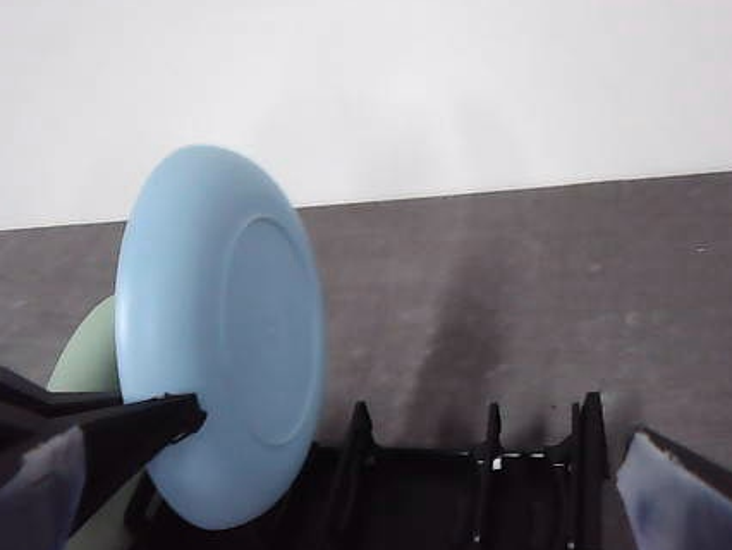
Query: What's the camera's distance to the rack near [481, 543] in inches?
Result: The z-distance from the camera to the rack near [481, 543] is 18 inches.
Query: Which has the lower depth value, the blue plate near [225, 334] or the point at [457, 540]?
Result: The blue plate near [225, 334] and the point at [457, 540] differ in depth, and the closer of them is the blue plate near [225, 334].
Query: Guess how far the point at [43, 268] is from the lens. Give it in inches.
Result: The point at [43, 268] has a depth from the camera of 37 inches.
Query: Can you measure the rack near [481, 543] to the blue plate near [225, 334] in inches?
Result: The Euclidean distance from the rack near [481, 543] to the blue plate near [225, 334] measures 8 inches.
Query: Give me the range from the camera to the point at [179, 66]. Give it in inches.
Result: The picture puts the point at [179, 66] at a depth of 33 inches.
Query: When you look at this picture and think about how far things are from the camera, which would you say is nearer, the point at [573, 148] or the point at [33, 102]?
Result: Between the point at [573, 148] and the point at [33, 102], the one that comes first in depth is the point at [573, 148].
Query: Now find how far the point at [222, 420] is from the point at [457, 540]. Give it in inches.
Result: The actual distance between the point at [457, 540] and the point at [222, 420] is close to 8 inches.
